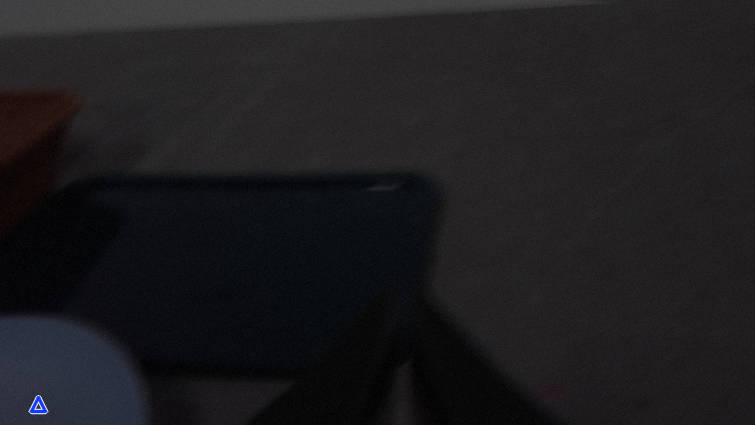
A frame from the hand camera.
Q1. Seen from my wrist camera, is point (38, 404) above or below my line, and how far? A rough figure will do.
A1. down 13cm

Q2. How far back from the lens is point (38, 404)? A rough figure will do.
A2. roughly 28cm

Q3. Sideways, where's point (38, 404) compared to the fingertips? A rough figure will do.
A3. left 17cm

